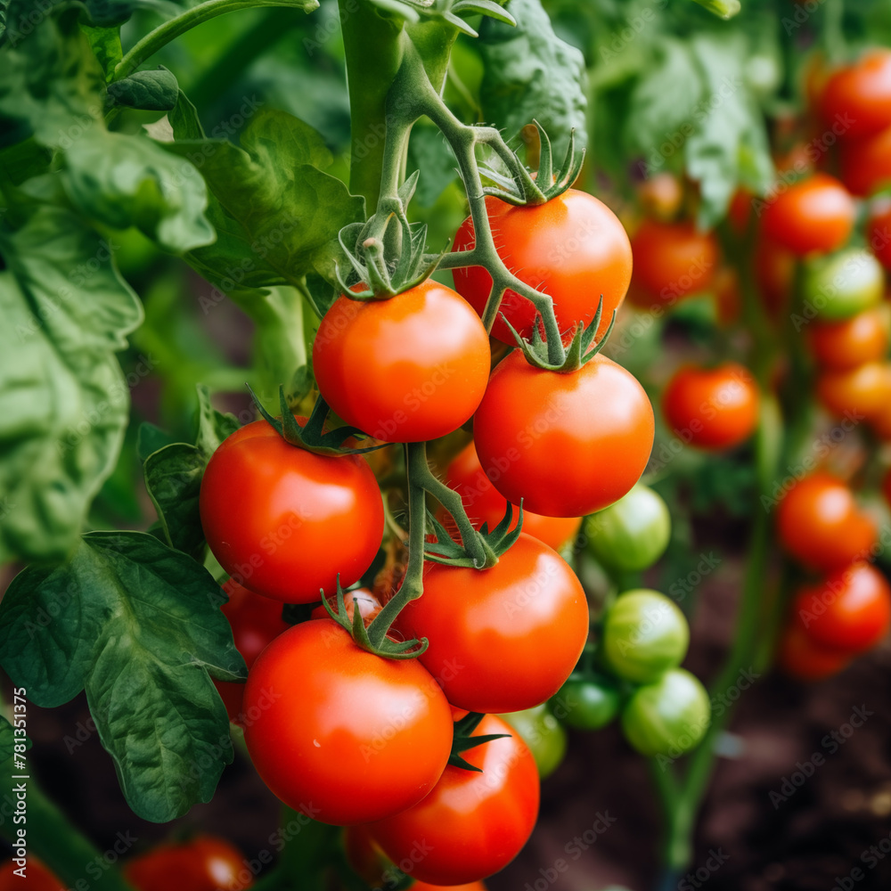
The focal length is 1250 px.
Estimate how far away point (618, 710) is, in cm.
48.3
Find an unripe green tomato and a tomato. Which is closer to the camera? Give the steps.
Unripe green tomato: pixel (644, 635), depth ≈ 45.5 cm
Tomato: pixel (344, 725), depth ≈ 32.0 cm
Comparison: 32.0 < 45.5
Answer: tomato
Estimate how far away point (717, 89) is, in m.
0.587
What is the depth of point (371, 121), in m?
0.341
